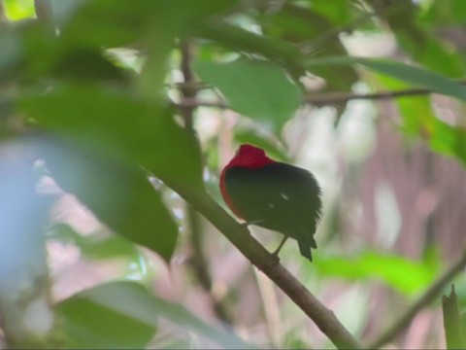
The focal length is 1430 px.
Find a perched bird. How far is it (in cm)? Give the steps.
Position in the image: (273, 195)
Endpoints: (229, 161), (316, 245)
Span in the image = sqrt((316 - 229)^2 + (245 - 161)^2) = 121 px
Real span ≈ 8.7 cm
Depth = focal length * real span / span in the image = 1430 * 8.7 / 121 = 102.8 cm
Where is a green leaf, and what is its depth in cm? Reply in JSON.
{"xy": [425, 81], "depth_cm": 87.6}
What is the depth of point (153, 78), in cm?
69.1
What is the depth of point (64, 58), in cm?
71.9
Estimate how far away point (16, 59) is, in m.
0.714
